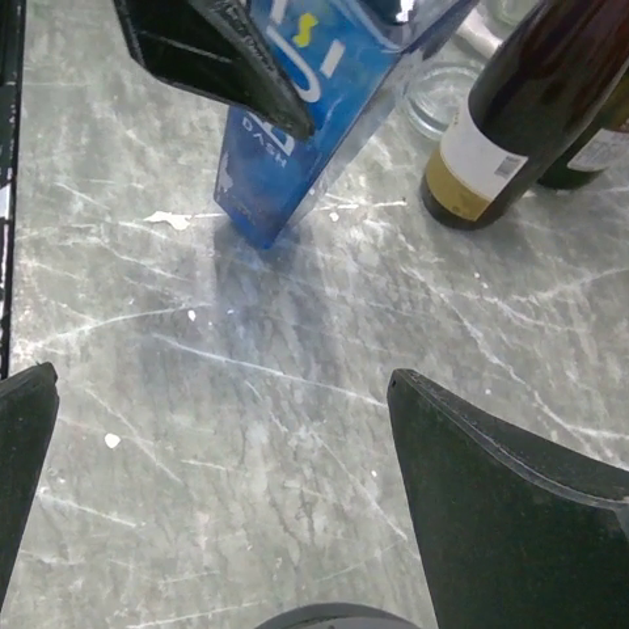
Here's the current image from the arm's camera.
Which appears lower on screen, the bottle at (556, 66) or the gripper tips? the gripper tips
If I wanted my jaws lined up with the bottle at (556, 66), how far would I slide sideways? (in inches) right 7.1 inches
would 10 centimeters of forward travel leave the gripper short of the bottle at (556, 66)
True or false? true
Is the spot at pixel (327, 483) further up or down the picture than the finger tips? down
